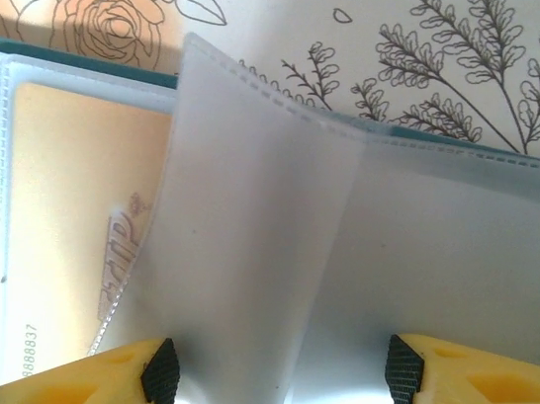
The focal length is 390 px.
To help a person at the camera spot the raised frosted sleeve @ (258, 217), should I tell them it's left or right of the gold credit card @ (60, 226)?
right
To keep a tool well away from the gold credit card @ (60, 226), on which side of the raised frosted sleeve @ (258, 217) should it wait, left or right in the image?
right
